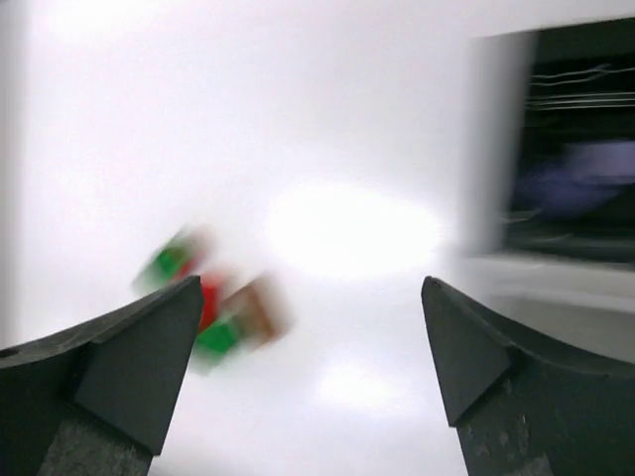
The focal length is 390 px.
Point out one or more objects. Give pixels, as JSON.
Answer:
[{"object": "black container", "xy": [580, 149]}]

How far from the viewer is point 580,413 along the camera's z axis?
0.056 m

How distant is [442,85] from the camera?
32.0cm

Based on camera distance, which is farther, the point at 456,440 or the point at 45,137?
the point at 45,137

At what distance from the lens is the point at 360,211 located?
1.171ft

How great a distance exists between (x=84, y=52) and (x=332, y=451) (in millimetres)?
601

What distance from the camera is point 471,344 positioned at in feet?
0.322

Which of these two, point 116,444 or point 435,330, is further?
point 435,330

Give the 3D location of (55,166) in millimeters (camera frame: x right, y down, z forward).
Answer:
(-407, -104, 578)

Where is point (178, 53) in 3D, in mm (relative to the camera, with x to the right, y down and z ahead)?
(-175, -215, 455)

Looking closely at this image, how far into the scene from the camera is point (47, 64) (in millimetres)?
578

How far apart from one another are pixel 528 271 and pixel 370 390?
22.4 cm

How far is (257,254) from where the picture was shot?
1.353ft

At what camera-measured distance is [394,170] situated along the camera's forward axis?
34.1 centimetres

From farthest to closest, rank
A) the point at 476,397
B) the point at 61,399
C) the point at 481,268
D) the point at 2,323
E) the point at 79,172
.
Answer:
the point at 2,323, the point at 79,172, the point at 481,268, the point at 476,397, the point at 61,399

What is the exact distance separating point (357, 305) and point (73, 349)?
29.8 cm

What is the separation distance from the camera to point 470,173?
312mm

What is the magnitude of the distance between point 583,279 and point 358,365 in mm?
233
